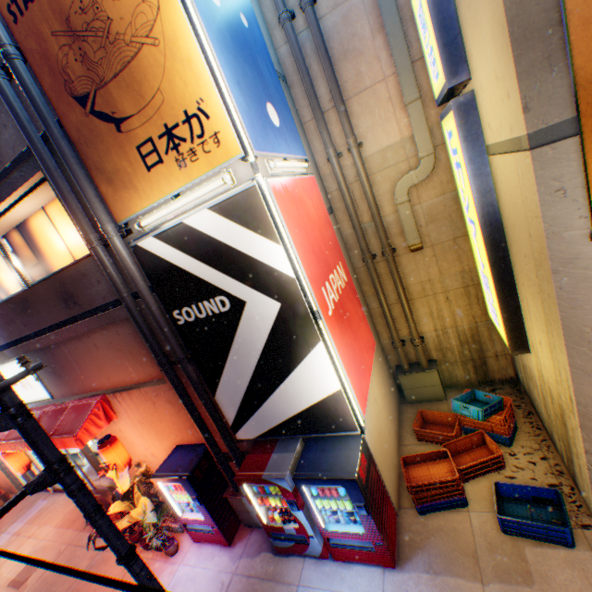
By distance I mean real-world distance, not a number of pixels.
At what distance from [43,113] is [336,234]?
5577mm

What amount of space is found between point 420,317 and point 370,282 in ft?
5.23

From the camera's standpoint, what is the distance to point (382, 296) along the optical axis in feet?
24.6

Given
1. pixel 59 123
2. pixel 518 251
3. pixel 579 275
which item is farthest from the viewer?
pixel 59 123

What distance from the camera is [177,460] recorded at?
260 inches

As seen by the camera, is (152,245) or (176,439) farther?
(176,439)

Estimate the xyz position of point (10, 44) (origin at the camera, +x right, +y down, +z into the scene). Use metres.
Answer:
(-4.05, -3.57, 4.20)

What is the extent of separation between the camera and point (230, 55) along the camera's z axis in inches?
165

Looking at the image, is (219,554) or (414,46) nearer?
(414,46)

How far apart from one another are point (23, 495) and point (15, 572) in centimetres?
840

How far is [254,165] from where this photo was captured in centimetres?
395

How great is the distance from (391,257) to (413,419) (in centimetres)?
429

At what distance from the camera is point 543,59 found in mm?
2691

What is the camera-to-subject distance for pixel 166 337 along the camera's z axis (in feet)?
17.6

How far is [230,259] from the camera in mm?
4523

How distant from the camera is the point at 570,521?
4691 millimetres

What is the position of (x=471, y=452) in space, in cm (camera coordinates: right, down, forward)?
(374, 334, 631)

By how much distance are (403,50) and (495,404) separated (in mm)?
7372

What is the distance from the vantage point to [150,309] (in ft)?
17.2

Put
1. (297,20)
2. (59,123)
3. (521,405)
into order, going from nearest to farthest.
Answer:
(59,123) < (297,20) < (521,405)

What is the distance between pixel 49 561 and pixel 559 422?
6686 mm

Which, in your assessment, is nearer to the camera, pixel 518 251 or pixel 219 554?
pixel 518 251

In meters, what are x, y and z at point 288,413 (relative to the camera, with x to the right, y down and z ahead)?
(-0.14, 2.12, 5.38)
